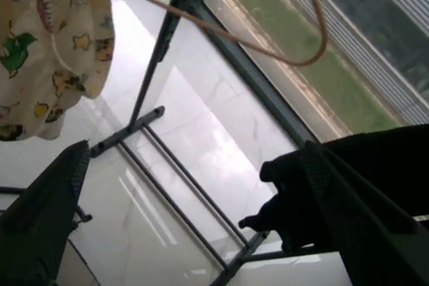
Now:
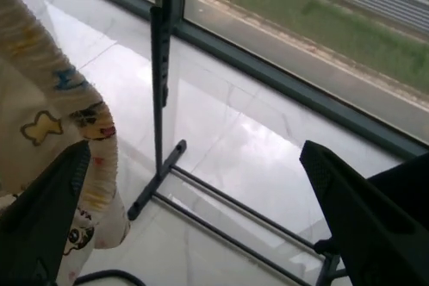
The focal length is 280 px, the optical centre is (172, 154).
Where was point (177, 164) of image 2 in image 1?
[150, 124]
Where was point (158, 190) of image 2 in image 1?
[124, 140]
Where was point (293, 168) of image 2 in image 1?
[247, 166]
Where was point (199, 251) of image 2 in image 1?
[142, 205]
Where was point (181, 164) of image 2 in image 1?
[153, 126]
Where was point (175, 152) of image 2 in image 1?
[152, 113]
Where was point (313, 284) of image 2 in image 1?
[227, 263]
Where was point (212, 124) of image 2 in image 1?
[193, 104]
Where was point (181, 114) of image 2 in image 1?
[170, 84]
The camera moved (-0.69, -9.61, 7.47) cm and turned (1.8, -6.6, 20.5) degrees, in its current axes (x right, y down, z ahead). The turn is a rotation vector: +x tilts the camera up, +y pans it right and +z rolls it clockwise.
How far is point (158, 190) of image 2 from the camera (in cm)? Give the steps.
Match in image 1: (124, 140)
Lens distortion: small
With the camera's turn undone = (124, 140) rotated by (-1.8, 6.6, -20.5) degrees = (156, 161)
Parallax in y = 161 − 190 = -29 px
Pixels from centre = 161 − 154 = 7 px
Depth = (focal length × move down − pixels from centre × move ahead) / parallax = (280 × (-9.61) − 7 × 7.47) / (-29) = (-2690.8 − 52.29) / (-29) = -2743.09 / (-29) = 94.6 cm
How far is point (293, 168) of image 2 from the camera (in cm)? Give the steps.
Match in image 1: (247, 166)
Lens distortion: small
With the camera's turn undone = (247, 166) rotated by (-1.8, 6.6, -20.5) degrees = (283, 141)
Parallax in y = 141 − 168 = -27 px
Pixels from centre = 141 − 154 = -13 px
Depth = (focal length × move down − pixels from centre × move ahead) / parallax = (280 × (-9.61) − (-13) × 7.47) / (-27) = (-2690.8 − (-97.11)) / (-27) = -2593.69 / (-27) = 96.1 cm
